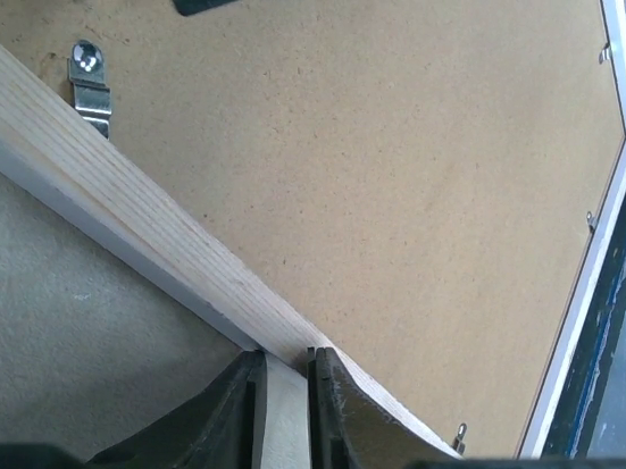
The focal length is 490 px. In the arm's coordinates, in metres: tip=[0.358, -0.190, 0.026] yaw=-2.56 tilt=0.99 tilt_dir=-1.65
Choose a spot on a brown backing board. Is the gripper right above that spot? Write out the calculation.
Brown backing board: at (382, 139)
Spot straight below the gripper: (285, 359)
Offset right in the image ≈ 0.054 m
Offset up in the image ≈ 0.072 m
Image right, in the arm's axes = (cos(yaw), sin(yaw)) = (cos(-2.56), sin(-2.56)) = (-0.836, -0.549)
Image up, in the arm's axes = (-sin(yaw), cos(yaw)) = (0.549, -0.836)
Move = offset right * image right + offset up * image up = 0.054 * (-0.836, -0.549) + 0.072 * (0.549, -0.836) = (-0.006, -0.090) m
New position = tip + move = (0.358, -0.190) + (-0.006, -0.090) = (0.352, -0.280) m
Length of the move = sqrt((-0.006)^2 + (-0.090)^2) = 0.090 m
Lined up (within 0.02 m)? 0.090 >= 0.02, so no
